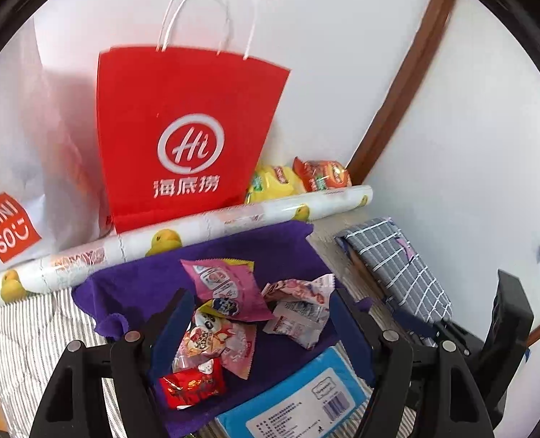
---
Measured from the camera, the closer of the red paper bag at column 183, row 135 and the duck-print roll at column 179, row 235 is the red paper bag.
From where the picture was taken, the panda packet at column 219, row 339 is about 19.8 centimeters away.
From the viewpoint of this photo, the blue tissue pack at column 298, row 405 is 15.8 centimeters away.
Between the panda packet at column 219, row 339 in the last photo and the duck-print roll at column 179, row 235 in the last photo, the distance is 14.2 centimeters.
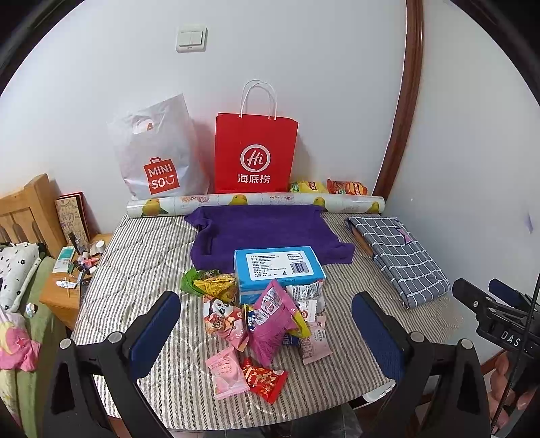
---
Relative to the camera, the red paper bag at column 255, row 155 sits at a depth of 54.6 centimeters.
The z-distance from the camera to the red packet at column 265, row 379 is 23.2 centimeters.
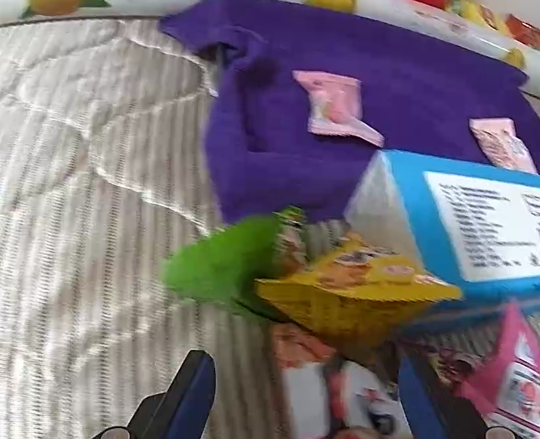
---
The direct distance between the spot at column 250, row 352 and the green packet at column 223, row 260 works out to 5.6 centimeters.
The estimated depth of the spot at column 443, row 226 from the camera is 17.8 centimeters.
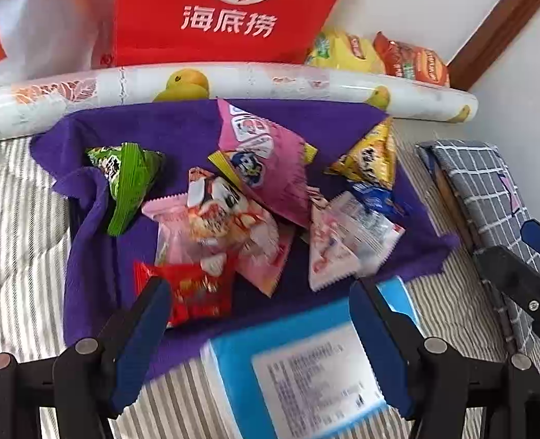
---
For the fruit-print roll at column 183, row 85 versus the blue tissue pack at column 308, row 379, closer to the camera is the blue tissue pack.
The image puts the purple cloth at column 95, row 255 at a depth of 19.7 centimeters.
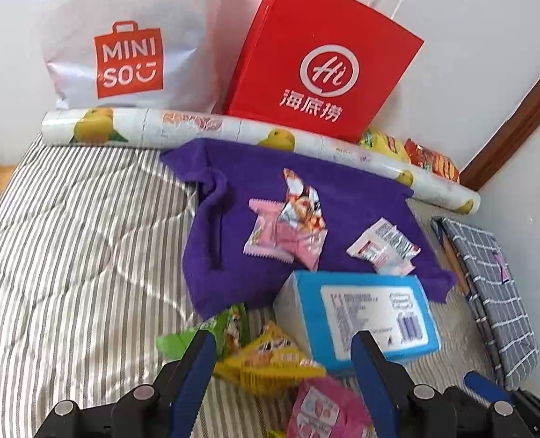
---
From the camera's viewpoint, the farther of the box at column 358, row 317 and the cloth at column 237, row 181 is the cloth.
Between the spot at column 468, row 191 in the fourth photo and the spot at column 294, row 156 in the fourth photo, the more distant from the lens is the spot at column 468, row 191 in the fourth photo.
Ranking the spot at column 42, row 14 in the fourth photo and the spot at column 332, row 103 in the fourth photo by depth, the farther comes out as the spot at column 332, row 103 in the fourth photo.
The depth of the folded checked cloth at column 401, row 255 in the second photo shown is 48.6 centimeters.
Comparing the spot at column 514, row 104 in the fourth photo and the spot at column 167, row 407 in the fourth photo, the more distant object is the spot at column 514, row 104 in the fourth photo.
